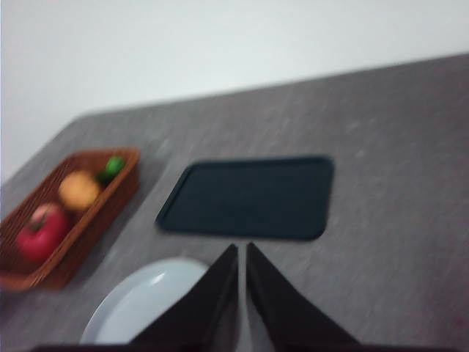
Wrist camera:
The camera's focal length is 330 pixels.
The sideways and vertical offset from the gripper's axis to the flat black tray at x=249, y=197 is 0.5 inches to the right and 5.6 inches down.
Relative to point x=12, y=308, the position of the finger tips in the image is higher.
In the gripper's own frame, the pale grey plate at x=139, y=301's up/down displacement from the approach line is 9.3 inches down.
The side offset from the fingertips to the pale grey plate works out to 5.2 inches to the left.
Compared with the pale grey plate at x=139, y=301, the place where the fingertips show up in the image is higher.
